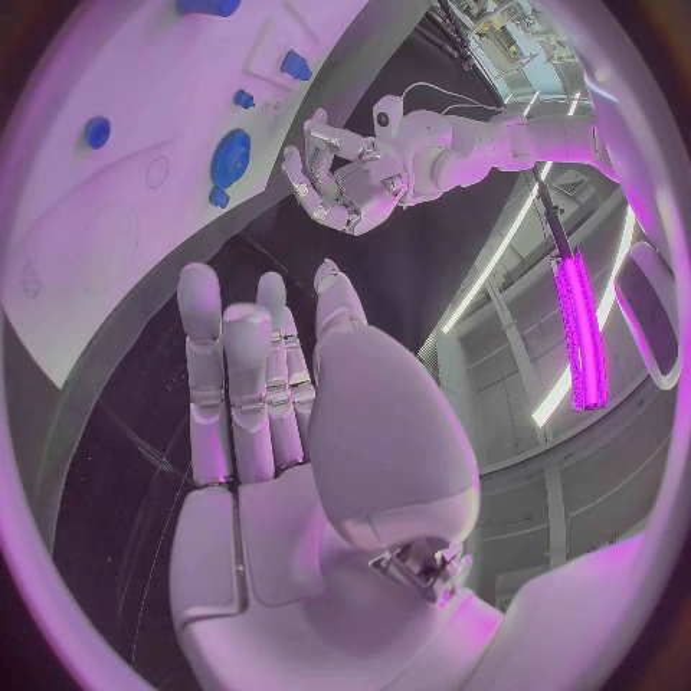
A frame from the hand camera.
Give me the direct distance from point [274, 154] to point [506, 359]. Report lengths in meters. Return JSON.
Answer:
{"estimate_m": 3.0}
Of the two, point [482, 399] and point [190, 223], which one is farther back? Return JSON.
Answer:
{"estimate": "point [482, 399]"}
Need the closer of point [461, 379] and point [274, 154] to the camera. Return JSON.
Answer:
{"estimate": "point [274, 154]"}
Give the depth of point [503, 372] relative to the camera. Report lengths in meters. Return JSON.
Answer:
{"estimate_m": 2.0}
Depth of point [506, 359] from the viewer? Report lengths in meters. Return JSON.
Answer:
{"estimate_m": 2.0}
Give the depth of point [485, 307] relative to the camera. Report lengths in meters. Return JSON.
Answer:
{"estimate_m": 2.4}
